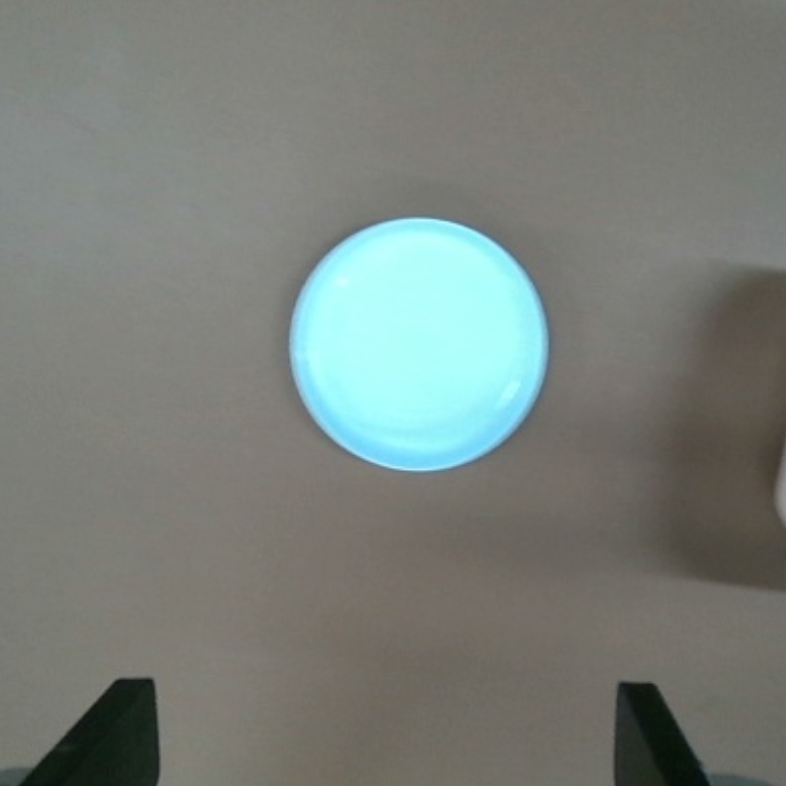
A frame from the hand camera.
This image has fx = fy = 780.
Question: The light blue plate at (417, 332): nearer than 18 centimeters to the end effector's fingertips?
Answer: nope

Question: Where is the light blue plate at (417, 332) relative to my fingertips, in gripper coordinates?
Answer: 0.3 centimeters left, then 9.8 centimeters up, then 43.2 centimeters forward

